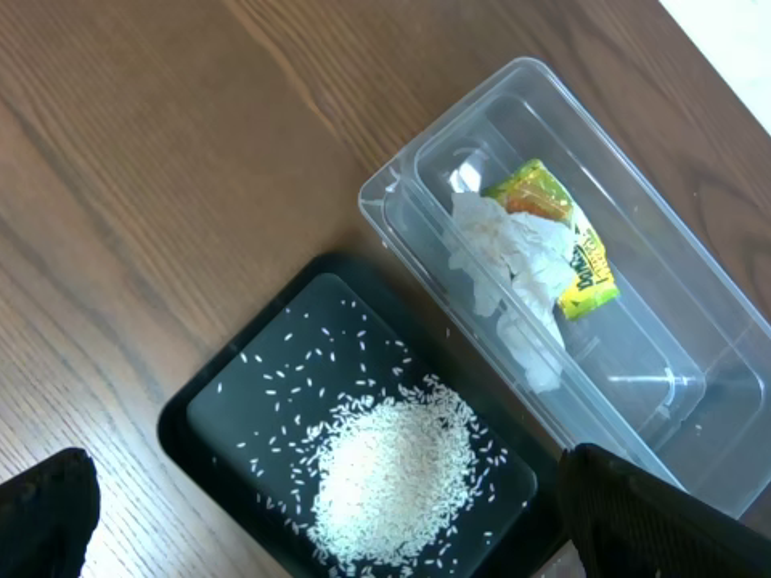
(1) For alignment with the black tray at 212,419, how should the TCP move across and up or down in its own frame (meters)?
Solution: left: 0.083 meters, then down: 0.187 meters
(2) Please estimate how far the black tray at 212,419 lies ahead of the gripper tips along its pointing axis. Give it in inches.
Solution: around 9.3 inches
